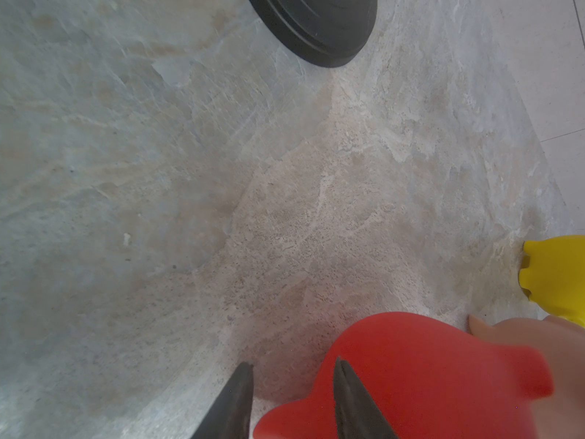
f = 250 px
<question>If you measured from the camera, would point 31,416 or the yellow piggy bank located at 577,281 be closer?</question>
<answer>point 31,416</answer>
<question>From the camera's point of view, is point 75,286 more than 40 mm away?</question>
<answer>yes</answer>
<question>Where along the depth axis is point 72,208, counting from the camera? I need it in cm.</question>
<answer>~9.5 cm</answer>
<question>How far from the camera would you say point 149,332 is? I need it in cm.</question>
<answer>~10.5 cm</answer>
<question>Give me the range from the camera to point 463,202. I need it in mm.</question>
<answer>~265 mm</answer>
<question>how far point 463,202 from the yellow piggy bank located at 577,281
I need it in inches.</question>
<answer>~7.8 in</answer>
